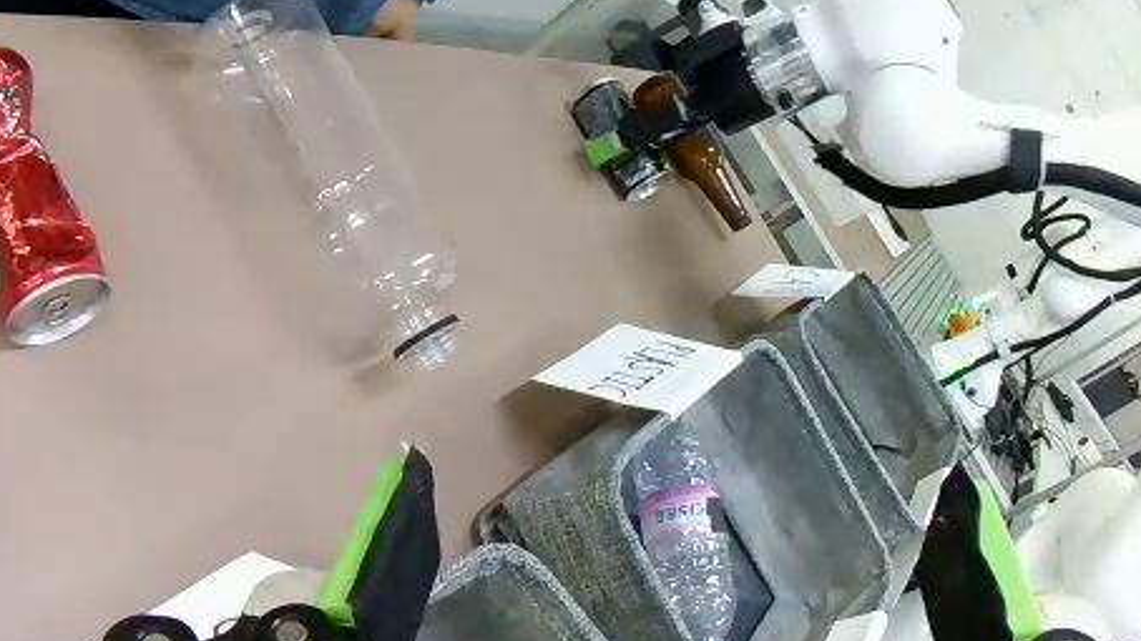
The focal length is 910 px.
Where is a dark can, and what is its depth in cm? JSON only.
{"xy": [632, 169], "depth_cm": 84.3}
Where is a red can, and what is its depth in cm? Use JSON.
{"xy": [46, 257], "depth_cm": 32.2}
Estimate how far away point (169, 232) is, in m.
0.437
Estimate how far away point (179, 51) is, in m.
0.502
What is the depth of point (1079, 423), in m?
2.564
